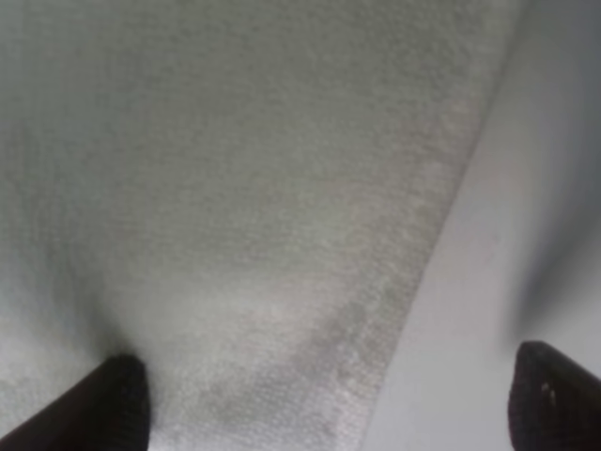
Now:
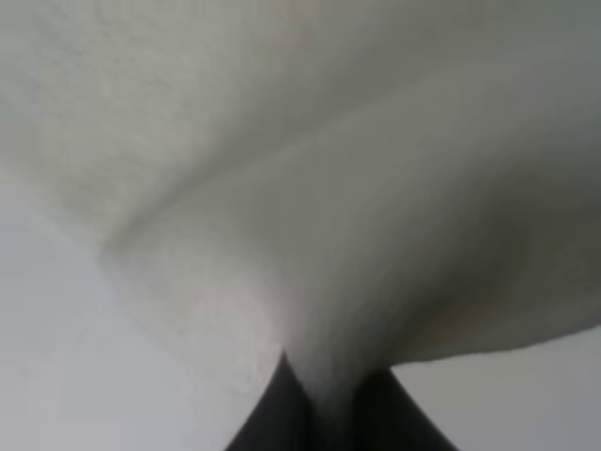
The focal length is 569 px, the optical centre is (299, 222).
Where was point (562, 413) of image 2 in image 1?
out of view
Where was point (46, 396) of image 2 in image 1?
out of view
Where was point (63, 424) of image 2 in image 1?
out of view
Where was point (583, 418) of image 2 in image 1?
out of view
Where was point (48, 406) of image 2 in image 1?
out of view
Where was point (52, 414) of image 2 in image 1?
out of view
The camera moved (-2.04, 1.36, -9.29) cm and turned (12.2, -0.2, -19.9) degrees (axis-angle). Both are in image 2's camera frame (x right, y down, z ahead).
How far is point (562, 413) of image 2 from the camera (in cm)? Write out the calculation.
Same point in image 1: out of view, so can't triangulate
Estimated depth ≈ 18.9 cm
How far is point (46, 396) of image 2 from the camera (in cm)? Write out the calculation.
Same point in image 1: out of view, so can't triangulate
Estimated depth ≈ 20.5 cm
